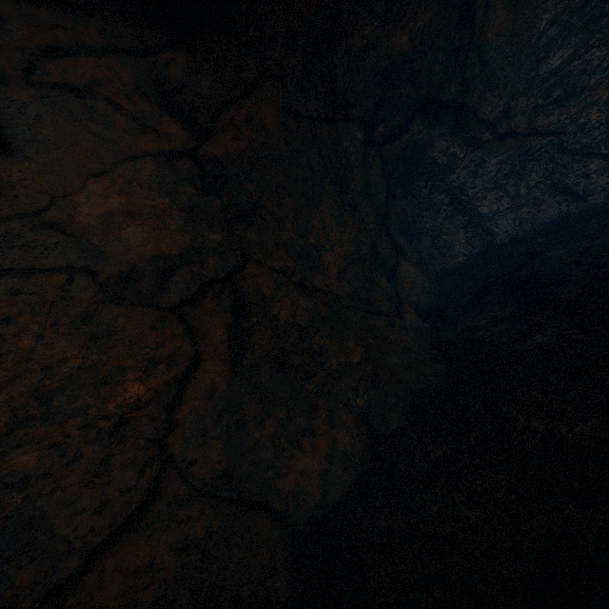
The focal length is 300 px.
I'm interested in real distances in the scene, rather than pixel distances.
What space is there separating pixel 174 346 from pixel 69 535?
1.37m

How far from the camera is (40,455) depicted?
2.04m

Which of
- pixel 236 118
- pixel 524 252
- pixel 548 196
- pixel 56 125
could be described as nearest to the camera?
pixel 56 125

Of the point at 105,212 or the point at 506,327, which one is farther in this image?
the point at 506,327

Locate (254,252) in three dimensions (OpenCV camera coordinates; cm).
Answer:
(-62, -64, 377)

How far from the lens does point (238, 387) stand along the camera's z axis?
10.1 feet

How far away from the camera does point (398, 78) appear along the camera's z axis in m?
5.21

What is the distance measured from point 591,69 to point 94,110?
7.46 metres

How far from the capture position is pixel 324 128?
202 inches

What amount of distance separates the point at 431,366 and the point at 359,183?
147 inches

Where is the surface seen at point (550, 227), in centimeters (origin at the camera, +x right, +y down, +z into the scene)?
(496, -154, 614)

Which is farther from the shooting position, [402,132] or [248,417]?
[402,132]

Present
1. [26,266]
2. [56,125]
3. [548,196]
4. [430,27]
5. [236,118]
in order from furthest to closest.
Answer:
1. [548,196]
2. [430,27]
3. [236,118]
4. [56,125]
5. [26,266]

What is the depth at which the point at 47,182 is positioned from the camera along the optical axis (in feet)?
8.44

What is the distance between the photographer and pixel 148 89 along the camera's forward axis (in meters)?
3.19

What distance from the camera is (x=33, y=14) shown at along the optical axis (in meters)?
2.32

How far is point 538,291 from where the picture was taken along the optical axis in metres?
4.11

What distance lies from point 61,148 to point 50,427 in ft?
7.47

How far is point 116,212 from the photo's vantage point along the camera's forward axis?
2.98 metres

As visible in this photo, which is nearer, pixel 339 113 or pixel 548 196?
pixel 339 113

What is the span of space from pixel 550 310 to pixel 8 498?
519 cm

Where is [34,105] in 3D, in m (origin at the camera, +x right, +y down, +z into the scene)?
(-2.18, -1.61, 2.46)

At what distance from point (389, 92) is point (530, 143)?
3.04 m
